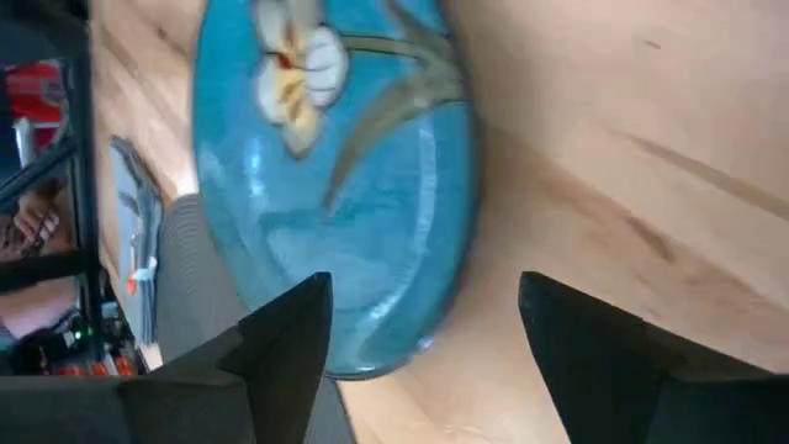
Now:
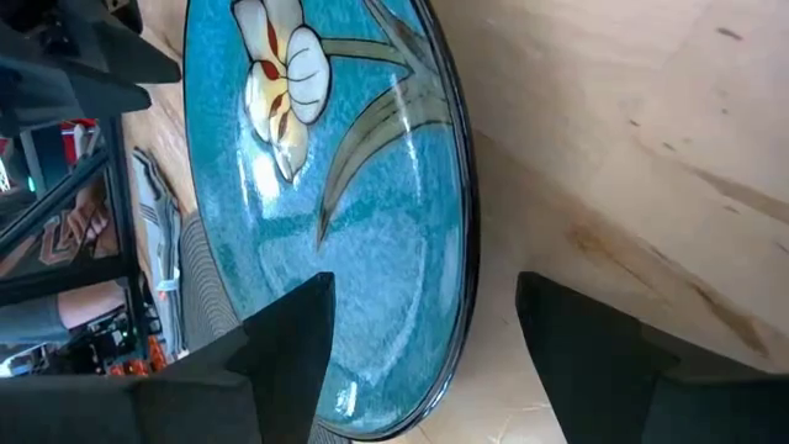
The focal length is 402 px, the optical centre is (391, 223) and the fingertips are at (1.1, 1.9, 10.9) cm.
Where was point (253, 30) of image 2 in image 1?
[269, 26]
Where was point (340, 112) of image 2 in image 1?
[356, 98]
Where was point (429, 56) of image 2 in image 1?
[447, 50]
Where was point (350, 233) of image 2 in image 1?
[359, 202]
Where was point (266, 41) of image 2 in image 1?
[282, 36]
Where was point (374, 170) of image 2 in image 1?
[385, 146]
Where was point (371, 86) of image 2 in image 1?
[388, 76]
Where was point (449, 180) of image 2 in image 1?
[456, 152]
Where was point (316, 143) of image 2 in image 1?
[329, 124]
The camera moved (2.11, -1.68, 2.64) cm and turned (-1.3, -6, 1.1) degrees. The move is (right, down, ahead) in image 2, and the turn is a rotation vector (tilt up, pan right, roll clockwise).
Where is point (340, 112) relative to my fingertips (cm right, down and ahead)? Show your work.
Same point in image 1: (356, 98)
Lens distortion: small
Without the rotation = (356, 98) rotated by (1.3, 6, -1.1) degrees = (396, 89)
Shift in x = 396 − 340 = 56 px
Pixels from centre = 396 − 391 = 5 px
Depth = (focal length × move right − pixels from centre × move ahead) / shift = (402 × 2.11 − 5 × 2.64) / 56 = (848.22 − 13.2) / 56 = 835.02 / 56 = 14.9 cm
Right of the camera = (x − centre x) × depth / focal length = (340 − 391) × 14.9 / 402 = -1.9 cm
Down from the camera = (y − centre y) × depth / focal length = (112 − 223) × 14.9 / 402 = -4.1 cm
From the fingertips = (right, down, depth) − fingertips = (-1.9, -4.1, 14.9) − (1.1, 1.9, 10.9) = (-3.0, -6.0, 4.0) cm
Would closing now pinch that exact spot? no
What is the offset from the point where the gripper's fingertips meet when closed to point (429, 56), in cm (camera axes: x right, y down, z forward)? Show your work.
Same point in image 1: (447, 50)
Lens distortion: small
Without the rotation = (447, 50) rotated by (1.3, 6, -1.1) degrees = (488, 34)
Shift in x = 488 − 429 = 59 px
Pixels from centre = 488 − 391 = 97 px
Depth = (focal length × move right − pixels from centre × move ahead) / shift = (402 × 2.11 − 97 × 2.64) / 59 = (848.22 − 256.08) / 59 = 592.14 / 59 = 10.0 cm
Right of the camera = (x − centre x) × depth / focal length = (429 − 391) × 10.0 / 402 = 0.9 cm
Down from the camera = (y − centre y) × depth / focal length = (56 − 223) × 10.0 / 402 = -4.2 cm
From the fingertips = (right, down, depth) − fingertips = (0.9, -4.2, 10.0) − (1.1, 1.9, 10.9) = (-0.2, -6.1, -0.9) cm
Would closing now pinch that exact spot? no
